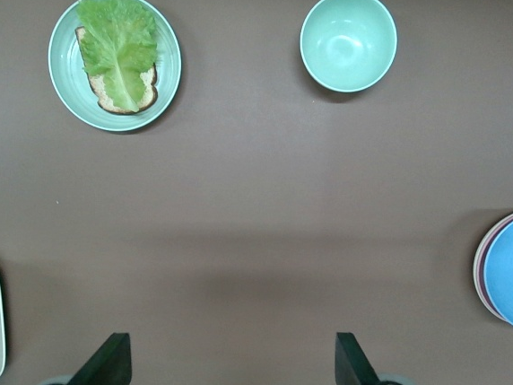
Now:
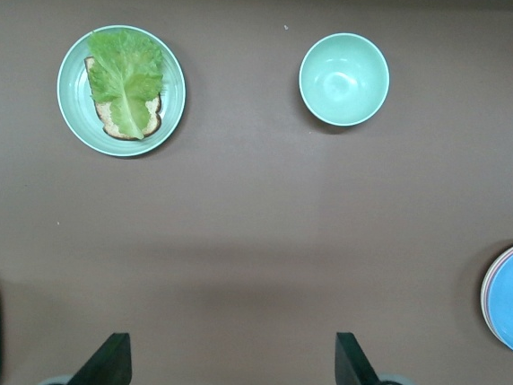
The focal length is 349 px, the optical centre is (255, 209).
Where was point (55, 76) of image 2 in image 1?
[46, 49]
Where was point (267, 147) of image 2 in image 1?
[268, 118]
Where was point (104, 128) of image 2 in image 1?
[99, 102]
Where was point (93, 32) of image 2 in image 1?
[83, 0]
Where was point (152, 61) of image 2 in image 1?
[145, 29]
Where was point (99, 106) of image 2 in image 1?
[93, 79]
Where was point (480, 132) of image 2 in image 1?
[496, 95]
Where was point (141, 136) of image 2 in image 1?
[136, 109]
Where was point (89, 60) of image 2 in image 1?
[80, 30]
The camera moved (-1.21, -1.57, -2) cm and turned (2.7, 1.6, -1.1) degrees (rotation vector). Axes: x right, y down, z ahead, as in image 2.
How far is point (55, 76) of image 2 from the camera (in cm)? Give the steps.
Same point in image 1: (46, 49)
Lens distortion: small
Without the rotation = (46, 49) rotated by (-2.7, -1.6, 1.1) degrees = (40, 62)
Parallax in x = 40 - 55 = -15 px
Pixels from centre = 40 - 255 = -215 px
Depth = (focal length * move right - pixels from centre * move ahead) / parallax = (349 * (-1.21) - (-215) * (-2)) / (-15) = (-422.29 - 430) / (-15) = -852.29 / (-15) = 56.8 cm
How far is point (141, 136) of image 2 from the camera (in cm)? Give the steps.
Same point in image 1: (136, 109)
Lens distortion: small
Without the rotation = (136, 109) rotated by (-2.7, -1.6, 1.1) degrees = (128, 123)
Parallax in x = 128 - 141 = -13 px
Pixels from centre = 128 - 255 = -127 px
Depth = (focal length * move right - pixels from centre * move ahead) / parallax = (349 * (-1.21) - (-127) * (-2)) / (-13) = (-422.29 - 254) / (-13) = -676.29 / (-13) = 52.0 cm
